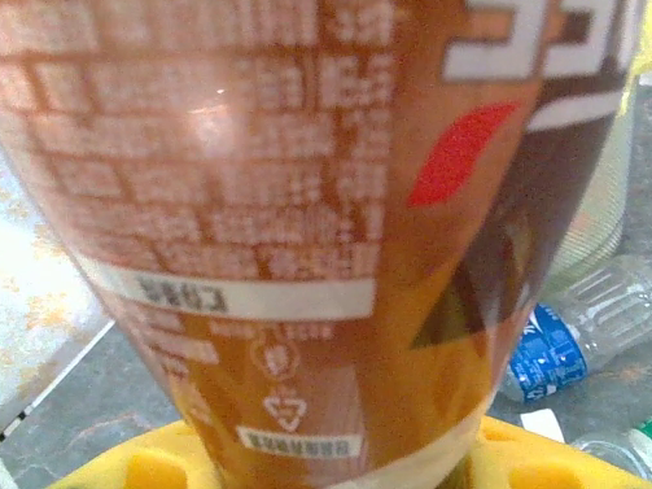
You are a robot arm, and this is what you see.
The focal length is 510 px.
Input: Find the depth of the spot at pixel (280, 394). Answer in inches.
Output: around 2.1 inches
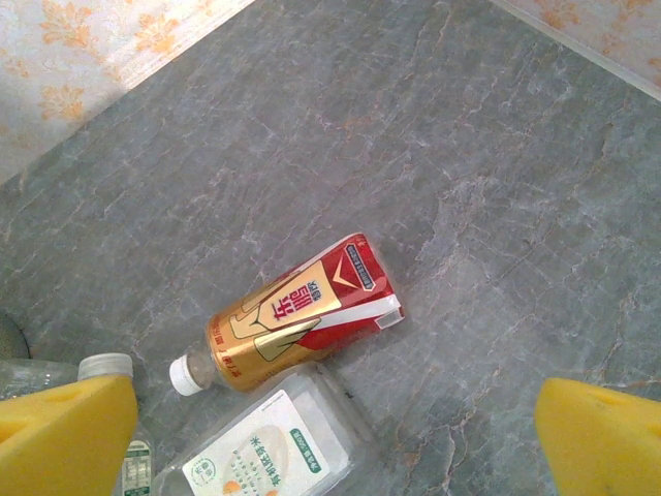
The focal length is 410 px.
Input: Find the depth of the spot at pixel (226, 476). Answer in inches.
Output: around 10.3 inches
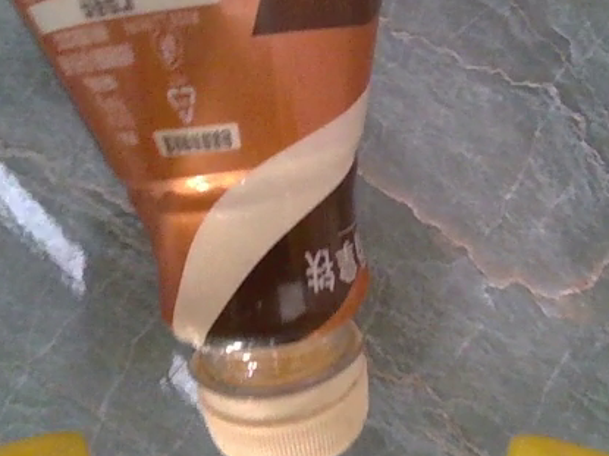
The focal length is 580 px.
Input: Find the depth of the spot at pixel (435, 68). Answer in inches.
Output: around 4.6 inches
